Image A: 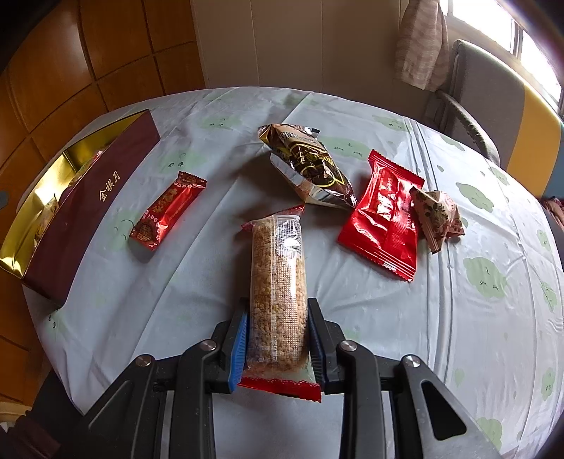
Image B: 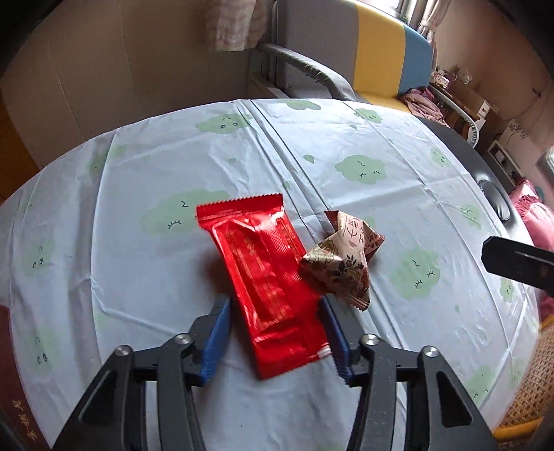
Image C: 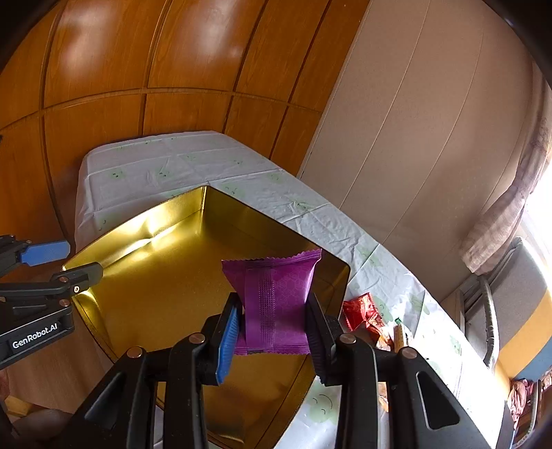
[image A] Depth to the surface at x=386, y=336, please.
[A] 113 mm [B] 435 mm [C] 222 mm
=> [A] 113 mm
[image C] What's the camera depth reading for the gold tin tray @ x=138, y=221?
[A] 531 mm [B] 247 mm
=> [B] 247 mm
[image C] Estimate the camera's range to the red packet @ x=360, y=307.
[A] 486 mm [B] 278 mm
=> [B] 278 mm
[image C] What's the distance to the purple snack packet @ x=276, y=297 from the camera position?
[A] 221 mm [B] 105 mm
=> [B] 105 mm
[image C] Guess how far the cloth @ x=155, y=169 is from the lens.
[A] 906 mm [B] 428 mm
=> [B] 428 mm
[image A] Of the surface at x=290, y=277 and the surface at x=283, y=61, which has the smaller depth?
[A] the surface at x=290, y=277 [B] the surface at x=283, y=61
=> [A] the surface at x=290, y=277
